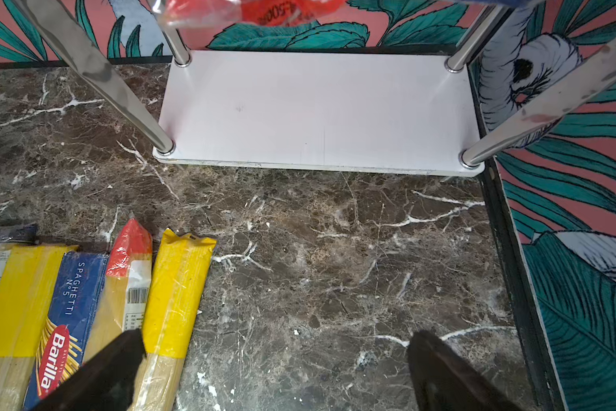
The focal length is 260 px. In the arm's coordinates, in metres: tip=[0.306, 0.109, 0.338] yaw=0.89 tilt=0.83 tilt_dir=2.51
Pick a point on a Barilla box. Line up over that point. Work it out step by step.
Barilla box: pixel (78, 284)
Spot straight below the gripper: (285, 311)
Error right in the image ≈ -0.300 m
Error up in the image ≈ 0.037 m
Image right, in the arm's axes = (cos(yaw), sin(yaw)) = (cos(0.89), sin(0.89)) = (0.629, 0.777)
Image up, in the arm's axes = (-sin(yaw), cos(yaw)) = (-0.777, 0.629)
Move = error right × image right + error up × image up = -0.300 × (0.629, 0.777) + 0.037 × (-0.777, 0.629) = (-0.217, -0.210) m
New position = tip + move = (0.306, 0.109) + (-0.217, -0.210) = (0.089, -0.101) m
Distance to move = √((-0.217)² + (-0.210)²) = 0.302 m
Lined up before moving (within 0.02 m)? 0.302 ≥ 0.02, so no
